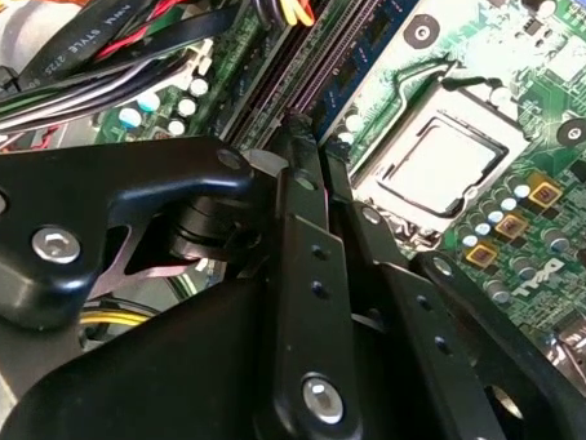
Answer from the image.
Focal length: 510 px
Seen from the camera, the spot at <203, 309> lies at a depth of 7.9cm.
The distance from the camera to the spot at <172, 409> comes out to 6.2cm.
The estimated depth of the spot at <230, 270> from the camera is 11.3cm.
